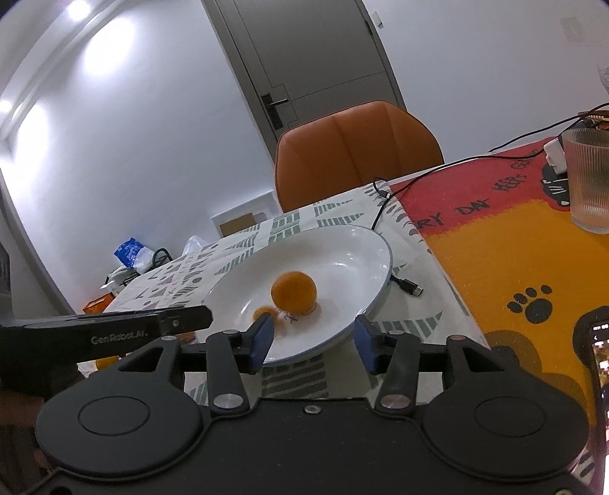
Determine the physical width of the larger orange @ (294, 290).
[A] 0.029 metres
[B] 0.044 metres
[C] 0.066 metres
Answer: [B]
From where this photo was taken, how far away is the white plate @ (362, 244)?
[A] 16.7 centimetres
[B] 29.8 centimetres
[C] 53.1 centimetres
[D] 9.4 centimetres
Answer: [B]
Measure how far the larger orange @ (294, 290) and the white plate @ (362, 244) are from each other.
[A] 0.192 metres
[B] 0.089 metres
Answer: [B]
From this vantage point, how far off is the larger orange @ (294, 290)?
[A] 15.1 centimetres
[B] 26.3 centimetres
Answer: [B]
